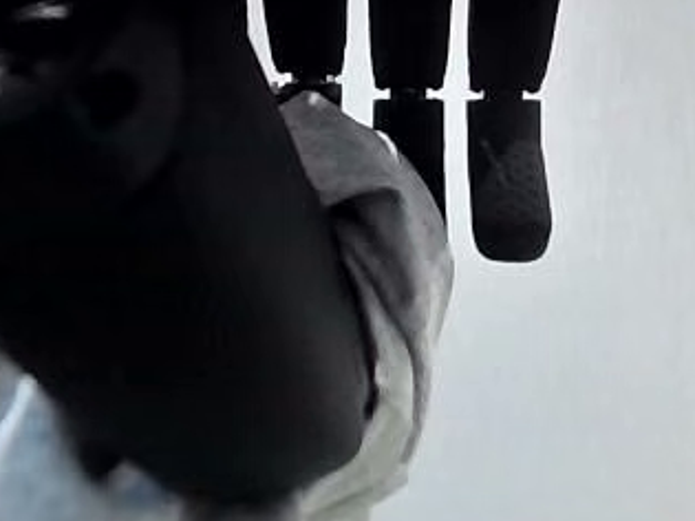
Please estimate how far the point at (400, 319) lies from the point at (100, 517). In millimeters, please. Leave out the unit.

41

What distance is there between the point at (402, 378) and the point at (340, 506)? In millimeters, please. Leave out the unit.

22

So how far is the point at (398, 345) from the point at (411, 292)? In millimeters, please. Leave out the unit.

7

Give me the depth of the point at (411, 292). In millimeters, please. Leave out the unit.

88

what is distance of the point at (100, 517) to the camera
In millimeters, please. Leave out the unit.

81

